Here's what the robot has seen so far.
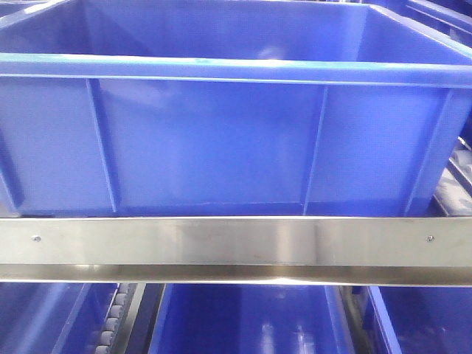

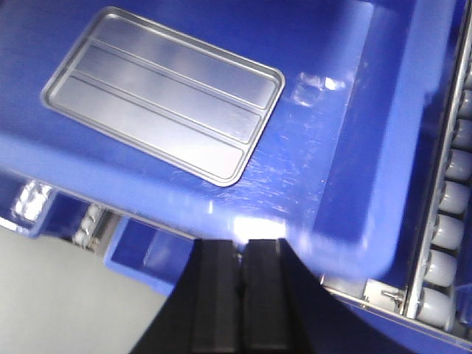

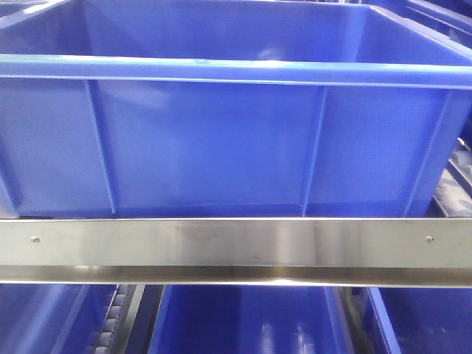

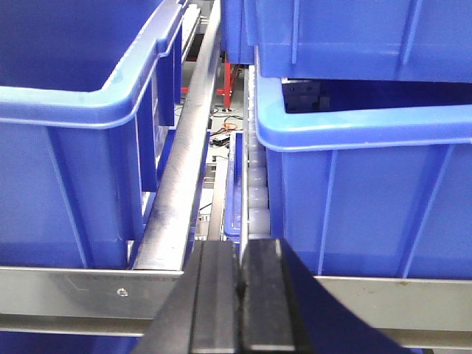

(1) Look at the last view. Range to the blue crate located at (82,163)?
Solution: Roughly 23.7 cm
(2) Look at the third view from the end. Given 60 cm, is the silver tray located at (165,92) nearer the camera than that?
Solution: Yes
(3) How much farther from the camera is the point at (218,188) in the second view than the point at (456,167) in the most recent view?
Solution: 12.3 cm
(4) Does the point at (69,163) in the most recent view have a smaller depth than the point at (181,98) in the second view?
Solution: Yes
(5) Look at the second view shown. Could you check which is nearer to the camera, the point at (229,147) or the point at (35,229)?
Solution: The point at (229,147)
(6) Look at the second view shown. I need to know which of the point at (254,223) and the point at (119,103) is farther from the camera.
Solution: The point at (119,103)
